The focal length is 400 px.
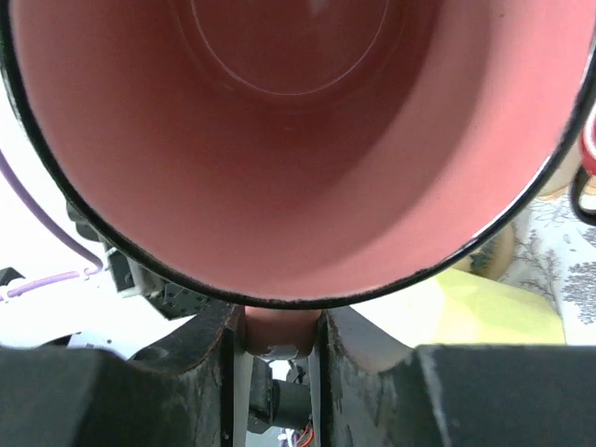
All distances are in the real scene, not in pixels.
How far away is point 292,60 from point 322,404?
0.097 m

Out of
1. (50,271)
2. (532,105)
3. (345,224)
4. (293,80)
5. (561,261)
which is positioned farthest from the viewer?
(50,271)

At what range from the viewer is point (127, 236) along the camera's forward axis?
0.071 meters

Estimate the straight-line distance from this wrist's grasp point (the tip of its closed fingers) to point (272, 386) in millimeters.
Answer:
458

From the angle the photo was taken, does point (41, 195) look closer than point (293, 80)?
No

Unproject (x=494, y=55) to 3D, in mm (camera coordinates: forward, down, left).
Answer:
(81, -33, -39)

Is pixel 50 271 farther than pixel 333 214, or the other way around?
pixel 50 271

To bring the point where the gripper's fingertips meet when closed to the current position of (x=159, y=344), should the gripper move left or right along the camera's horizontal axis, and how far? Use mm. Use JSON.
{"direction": "left", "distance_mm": 22}

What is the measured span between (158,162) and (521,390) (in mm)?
82

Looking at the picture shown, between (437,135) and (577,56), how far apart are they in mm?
32

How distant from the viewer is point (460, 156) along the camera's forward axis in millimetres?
84

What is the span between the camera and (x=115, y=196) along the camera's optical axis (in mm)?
75

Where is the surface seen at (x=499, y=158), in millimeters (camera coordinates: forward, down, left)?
(75, -12, -37)

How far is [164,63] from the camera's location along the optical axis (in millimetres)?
103

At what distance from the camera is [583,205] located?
12.59 inches

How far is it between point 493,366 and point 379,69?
102mm

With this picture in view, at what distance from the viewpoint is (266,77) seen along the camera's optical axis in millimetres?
125

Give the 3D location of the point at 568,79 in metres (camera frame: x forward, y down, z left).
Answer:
(0.064, -0.023, -0.042)

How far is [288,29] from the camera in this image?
0.387 ft

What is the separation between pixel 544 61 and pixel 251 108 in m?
0.079

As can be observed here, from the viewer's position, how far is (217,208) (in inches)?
3.76

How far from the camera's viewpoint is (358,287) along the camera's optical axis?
75 millimetres

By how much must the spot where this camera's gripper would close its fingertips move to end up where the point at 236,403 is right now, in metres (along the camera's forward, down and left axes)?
(-0.056, 0.022, 0.008)

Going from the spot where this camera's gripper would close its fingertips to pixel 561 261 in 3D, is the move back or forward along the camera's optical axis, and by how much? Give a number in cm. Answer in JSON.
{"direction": "forward", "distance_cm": 17.3}

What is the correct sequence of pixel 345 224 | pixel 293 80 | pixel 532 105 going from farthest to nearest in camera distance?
pixel 293 80 > pixel 345 224 > pixel 532 105

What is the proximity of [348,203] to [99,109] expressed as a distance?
0.189ft

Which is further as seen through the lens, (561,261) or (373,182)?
(561,261)
